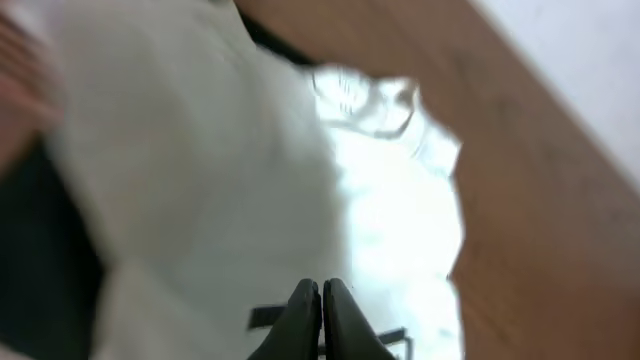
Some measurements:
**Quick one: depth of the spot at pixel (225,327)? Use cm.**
Approximately 19.7 cm.

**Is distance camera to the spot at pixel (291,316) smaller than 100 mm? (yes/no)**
yes

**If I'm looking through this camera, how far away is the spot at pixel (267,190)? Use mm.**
226 mm.

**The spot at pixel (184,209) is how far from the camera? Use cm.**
Maybe 19.8 cm.

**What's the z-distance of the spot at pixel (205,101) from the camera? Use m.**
Somewhere near 0.210 m.

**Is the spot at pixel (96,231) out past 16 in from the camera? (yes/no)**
no

